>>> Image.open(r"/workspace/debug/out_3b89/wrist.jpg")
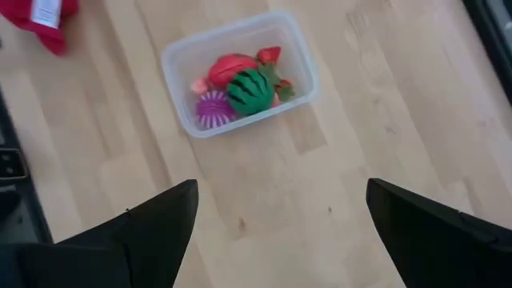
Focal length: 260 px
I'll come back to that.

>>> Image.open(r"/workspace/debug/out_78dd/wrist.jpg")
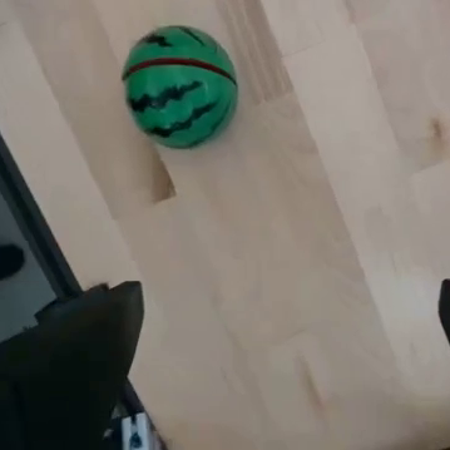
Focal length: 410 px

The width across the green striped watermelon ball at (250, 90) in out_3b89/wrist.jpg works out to 5.8cm.
